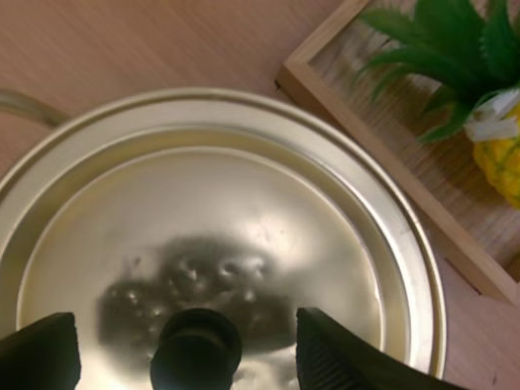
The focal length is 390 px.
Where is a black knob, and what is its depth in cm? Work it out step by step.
Pixel: (196, 361)
Opposite edges: (158, 348), (233, 376)
Apparent span = sqrt((233 - 158)**2 + (376 - 348)**2) = 80 px
Real span ~ 2.3 cm
Distance = focal length * real span / apparent span = 390 * 2.3 / 80 = 11.2 cm
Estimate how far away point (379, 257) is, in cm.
13.4
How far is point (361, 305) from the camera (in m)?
0.136
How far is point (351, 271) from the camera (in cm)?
13.5
